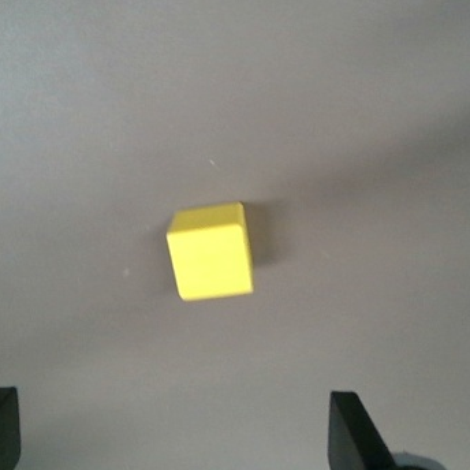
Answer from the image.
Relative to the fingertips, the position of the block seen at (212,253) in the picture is higher.
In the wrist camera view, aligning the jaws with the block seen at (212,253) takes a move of 0.5 inches to the right and 0.5 inches up.
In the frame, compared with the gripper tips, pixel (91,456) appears lower.
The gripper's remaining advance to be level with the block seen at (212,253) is 7.2 inches.
